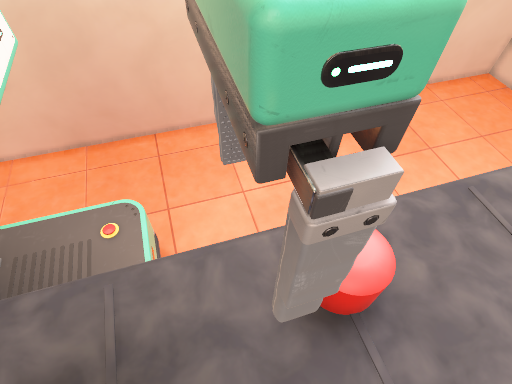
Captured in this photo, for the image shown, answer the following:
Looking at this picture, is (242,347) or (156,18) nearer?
(242,347)

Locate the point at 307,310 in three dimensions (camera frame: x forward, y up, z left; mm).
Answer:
(164, -61, -27)

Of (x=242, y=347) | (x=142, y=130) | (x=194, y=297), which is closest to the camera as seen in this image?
(x=242, y=347)

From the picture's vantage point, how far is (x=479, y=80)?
1.82m

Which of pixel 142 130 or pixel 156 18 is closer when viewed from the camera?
pixel 156 18

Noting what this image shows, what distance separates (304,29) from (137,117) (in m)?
1.46

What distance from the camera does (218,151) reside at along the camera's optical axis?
4.638ft

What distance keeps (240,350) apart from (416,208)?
0.777ft

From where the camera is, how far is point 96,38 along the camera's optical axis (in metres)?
1.10

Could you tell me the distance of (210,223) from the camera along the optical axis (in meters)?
1.18

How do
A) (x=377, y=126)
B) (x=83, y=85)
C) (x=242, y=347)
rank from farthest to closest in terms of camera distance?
(x=83, y=85) > (x=242, y=347) > (x=377, y=126)

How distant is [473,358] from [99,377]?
0.966 feet

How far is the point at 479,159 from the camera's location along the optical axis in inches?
55.92

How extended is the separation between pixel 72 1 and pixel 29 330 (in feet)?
3.62

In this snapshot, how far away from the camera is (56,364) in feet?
0.80

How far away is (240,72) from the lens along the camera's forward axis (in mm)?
73

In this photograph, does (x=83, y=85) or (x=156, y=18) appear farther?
(x=83, y=85)

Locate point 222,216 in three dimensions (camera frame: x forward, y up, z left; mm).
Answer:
(1197, -93, 127)

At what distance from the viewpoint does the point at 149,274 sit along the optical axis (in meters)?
0.29

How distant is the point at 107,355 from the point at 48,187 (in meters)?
1.25

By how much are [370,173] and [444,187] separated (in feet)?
1.13

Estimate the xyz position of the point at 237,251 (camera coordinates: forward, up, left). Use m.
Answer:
(0.308, -0.058, 0.018)

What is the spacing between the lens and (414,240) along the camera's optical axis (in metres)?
0.32
